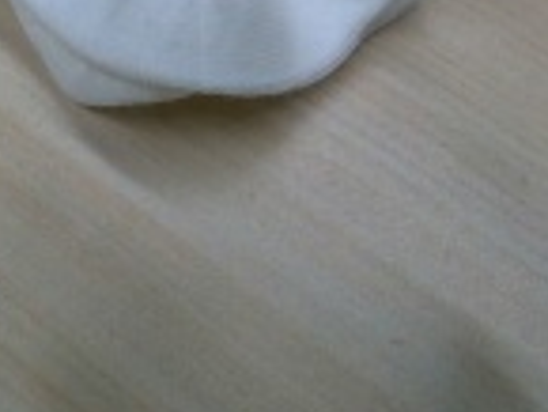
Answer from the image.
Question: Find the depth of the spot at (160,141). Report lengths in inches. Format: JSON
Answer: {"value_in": 5.2}

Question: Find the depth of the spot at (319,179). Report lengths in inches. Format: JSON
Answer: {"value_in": 5.2}

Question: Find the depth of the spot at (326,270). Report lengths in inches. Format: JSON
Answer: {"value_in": 4.9}

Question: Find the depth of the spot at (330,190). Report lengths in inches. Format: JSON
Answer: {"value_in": 5.2}

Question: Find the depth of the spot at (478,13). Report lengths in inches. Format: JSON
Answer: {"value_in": 5.8}

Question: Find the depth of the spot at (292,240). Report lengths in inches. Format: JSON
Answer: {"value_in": 5.0}

